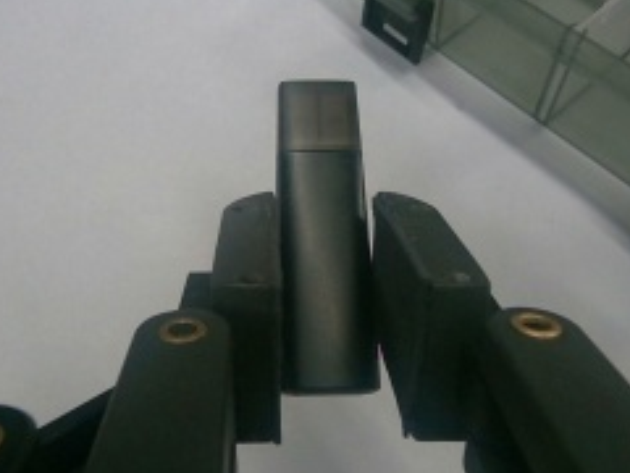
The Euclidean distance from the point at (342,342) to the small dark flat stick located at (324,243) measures 0.8 in.
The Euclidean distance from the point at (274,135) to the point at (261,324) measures 5.2 in.
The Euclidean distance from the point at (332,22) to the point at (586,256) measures 5.0 in.
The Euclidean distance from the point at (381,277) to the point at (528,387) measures 1.5 in.
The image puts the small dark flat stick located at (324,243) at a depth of 4.2 in.
